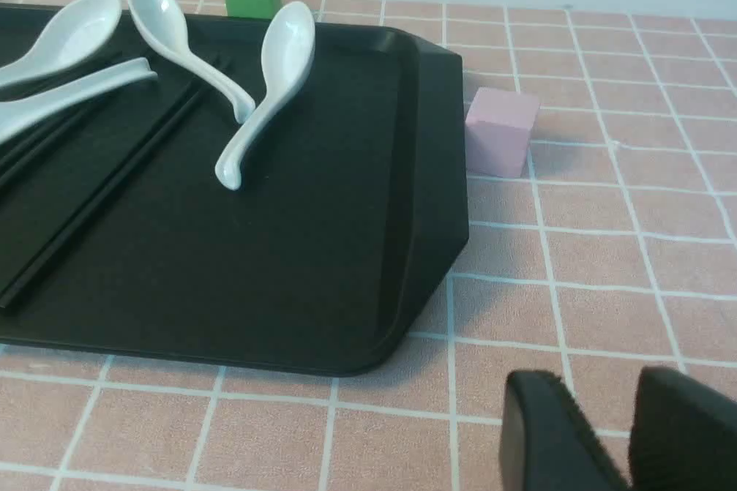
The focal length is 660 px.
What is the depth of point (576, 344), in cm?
29.6
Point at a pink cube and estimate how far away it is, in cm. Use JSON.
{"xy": [500, 132], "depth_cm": 36.8}
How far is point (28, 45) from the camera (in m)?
0.485
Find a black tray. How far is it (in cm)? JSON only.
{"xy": [285, 279], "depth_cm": 32.6}
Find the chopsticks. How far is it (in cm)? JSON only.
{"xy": [95, 198], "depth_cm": 36.8}
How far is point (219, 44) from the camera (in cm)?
49.1
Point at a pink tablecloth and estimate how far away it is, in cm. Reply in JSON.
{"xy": [580, 279], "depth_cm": 32.5}
